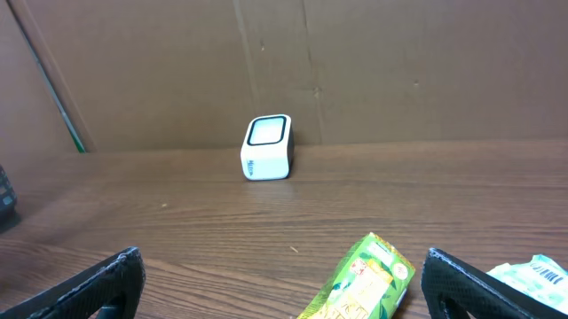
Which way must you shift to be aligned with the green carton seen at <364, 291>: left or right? Right.
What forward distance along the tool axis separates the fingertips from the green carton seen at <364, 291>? 10.5cm.
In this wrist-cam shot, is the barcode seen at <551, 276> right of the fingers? Yep.
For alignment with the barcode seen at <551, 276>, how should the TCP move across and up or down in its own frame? Right 23.1cm and down 12.3cm.
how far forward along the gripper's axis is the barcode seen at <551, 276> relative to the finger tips 11.1cm.
